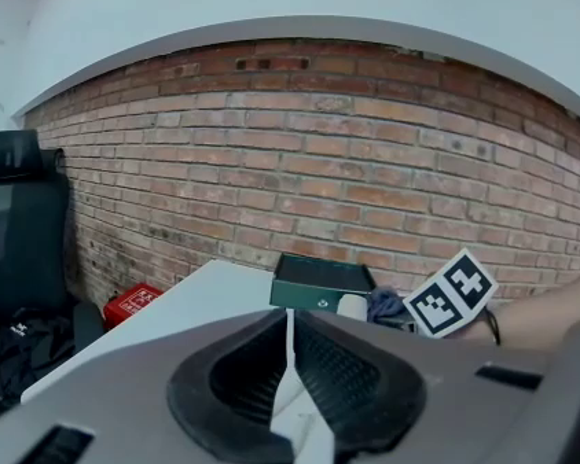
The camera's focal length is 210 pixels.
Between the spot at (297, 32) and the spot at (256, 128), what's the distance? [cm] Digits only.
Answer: 28.8
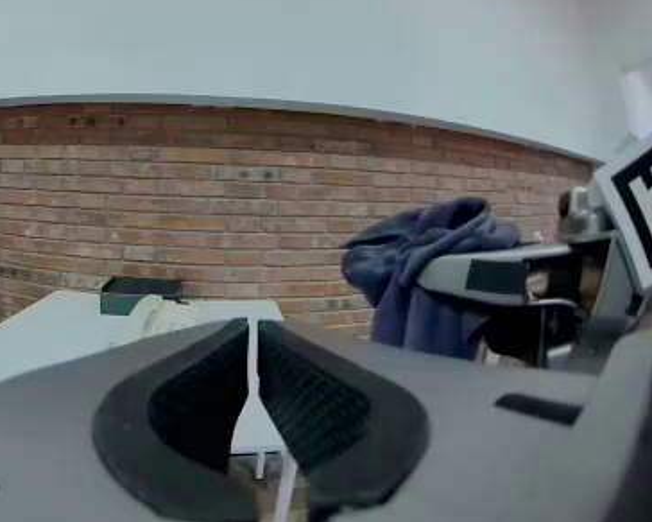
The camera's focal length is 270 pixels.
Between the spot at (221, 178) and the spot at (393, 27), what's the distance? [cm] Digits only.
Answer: 86.0
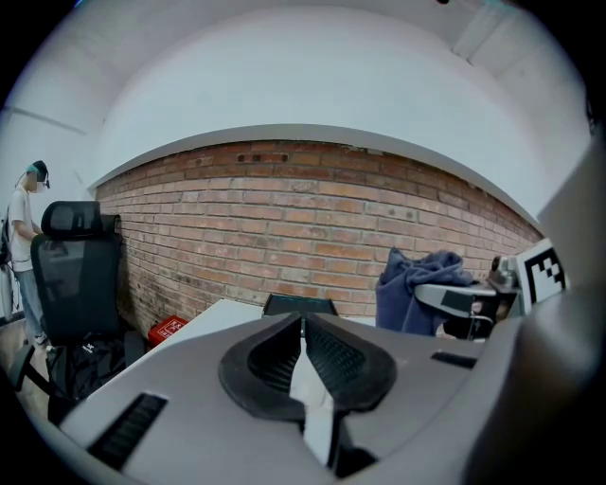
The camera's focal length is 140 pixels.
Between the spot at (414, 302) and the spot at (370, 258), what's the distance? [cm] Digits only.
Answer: 40.0
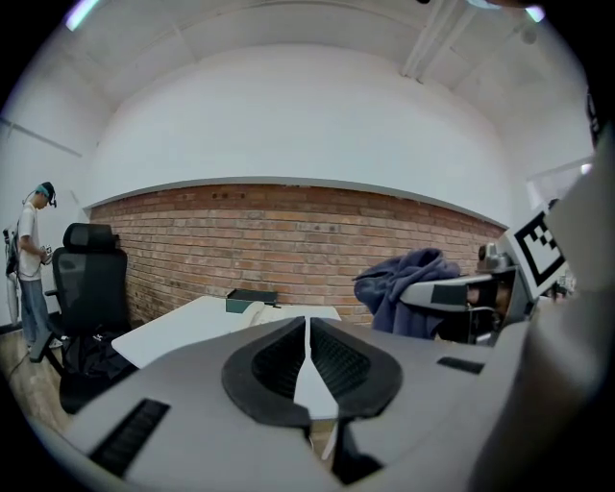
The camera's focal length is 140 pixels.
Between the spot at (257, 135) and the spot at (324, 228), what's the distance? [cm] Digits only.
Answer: 65.3
